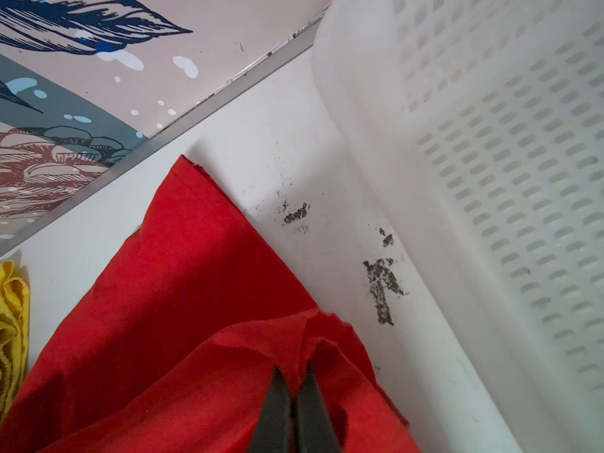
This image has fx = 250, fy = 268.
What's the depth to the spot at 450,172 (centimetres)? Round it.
19 centimetres

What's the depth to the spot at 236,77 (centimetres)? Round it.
30 centimetres

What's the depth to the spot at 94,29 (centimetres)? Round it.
22 centimetres

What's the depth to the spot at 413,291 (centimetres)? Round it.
19 centimetres

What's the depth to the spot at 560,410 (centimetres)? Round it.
16 centimetres

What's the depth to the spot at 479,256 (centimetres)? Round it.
18 centimetres

